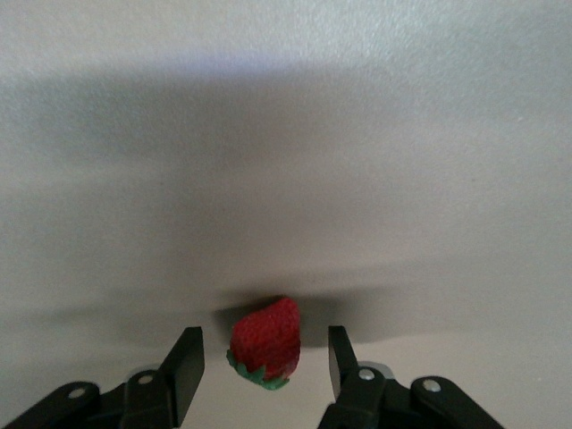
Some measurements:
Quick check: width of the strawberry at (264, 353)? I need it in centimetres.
3.1 centimetres.

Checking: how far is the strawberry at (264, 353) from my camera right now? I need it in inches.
5.6 inches.

